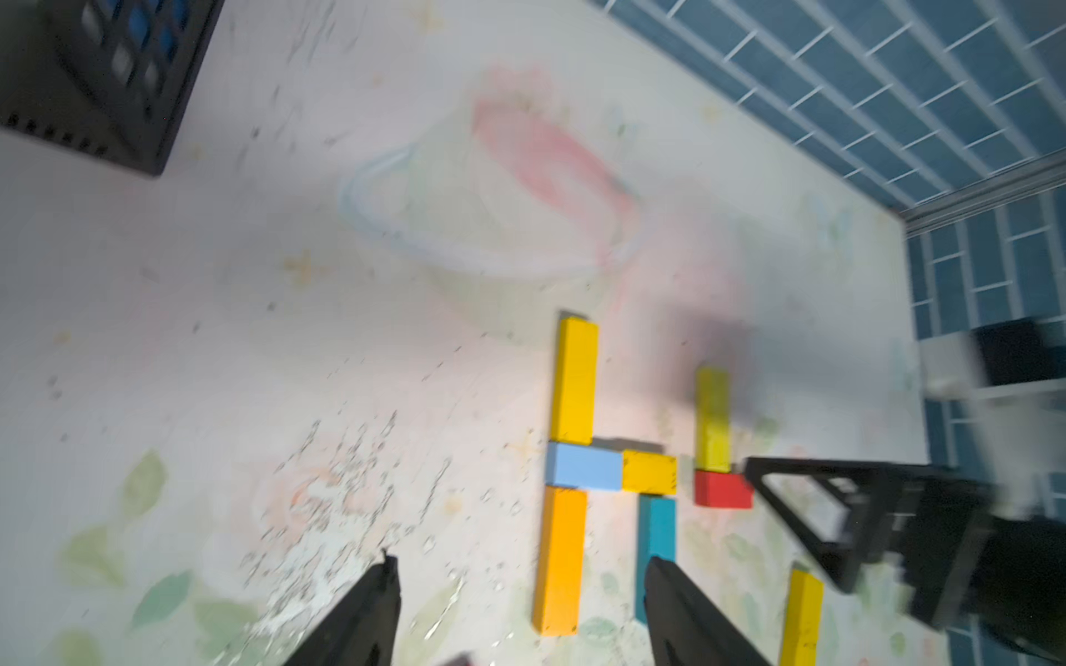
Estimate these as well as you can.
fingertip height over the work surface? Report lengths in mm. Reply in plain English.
The tool tip's height over the work surface is 165 millimeters.

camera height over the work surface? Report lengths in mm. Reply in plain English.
The lens's height over the work surface is 258 millimeters.

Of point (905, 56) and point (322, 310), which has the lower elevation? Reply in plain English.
The one that's lower is point (322, 310).

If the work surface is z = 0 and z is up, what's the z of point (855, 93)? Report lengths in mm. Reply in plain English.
Measured up from the work surface, point (855, 93) is at 63 millimeters.

